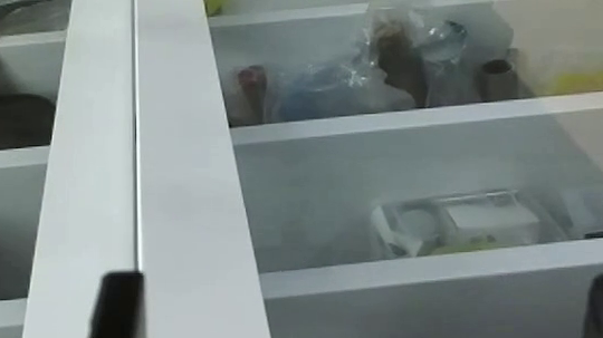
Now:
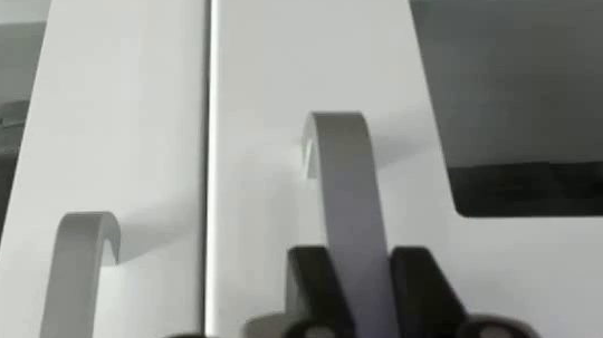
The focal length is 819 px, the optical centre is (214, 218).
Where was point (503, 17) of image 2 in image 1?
[354, 305]
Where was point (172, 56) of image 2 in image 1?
out of view
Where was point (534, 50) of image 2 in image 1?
[381, 326]
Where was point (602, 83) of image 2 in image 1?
out of view
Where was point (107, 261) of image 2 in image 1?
out of view
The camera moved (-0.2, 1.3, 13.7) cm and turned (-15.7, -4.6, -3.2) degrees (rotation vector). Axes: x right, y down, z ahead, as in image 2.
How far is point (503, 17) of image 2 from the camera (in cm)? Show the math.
In image 1: (354, 305)
Lens distortion: small
Corrected for the turn = (354, 305) rotated by (15.7, 4.6, 3.2) degrees = (426, 88)
Shift in x = 426 - 503 = -77 px
Pixels from centre = 426 - 214 = 212 px
Depth = (focal length * move right - pixels from centre * move ahead) / shift = (819 * (-0.2) - 212 * 13.7) / (-77) = (-163.8 - 2904.4) / (-77) = -3068.2 / (-77) = 39.8 cm
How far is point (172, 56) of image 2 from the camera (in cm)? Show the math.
In image 1: out of view, so can't triangulate
Estimated depth ~ 28.7 cm
